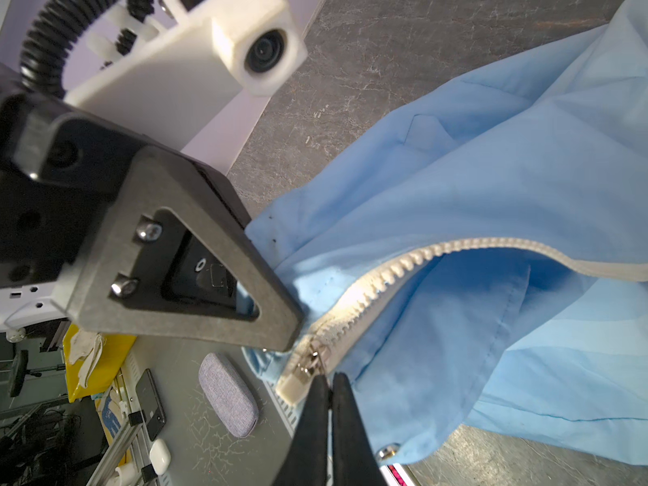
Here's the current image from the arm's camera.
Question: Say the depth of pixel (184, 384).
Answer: Close to 61.4 centimetres.

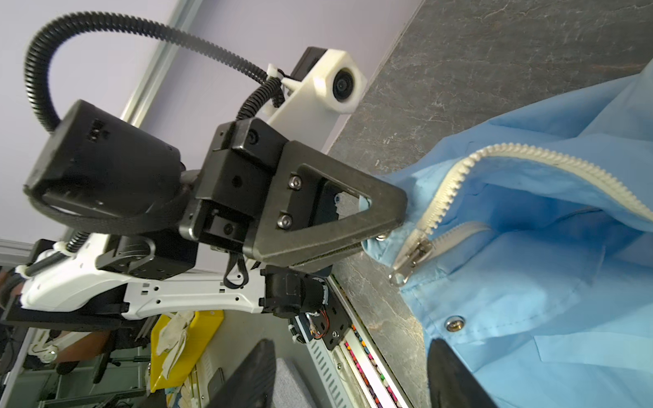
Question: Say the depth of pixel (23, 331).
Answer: Close to 34.4 centimetres.

